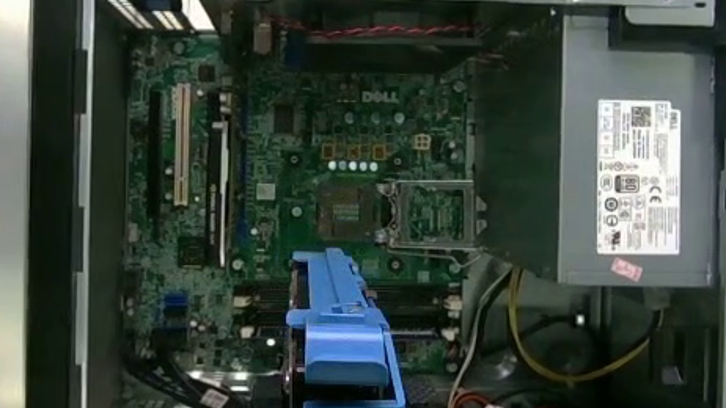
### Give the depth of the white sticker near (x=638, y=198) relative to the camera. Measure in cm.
31.2 cm

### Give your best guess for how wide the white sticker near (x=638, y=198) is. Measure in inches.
1.7 in

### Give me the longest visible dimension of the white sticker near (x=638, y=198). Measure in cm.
7.7 cm

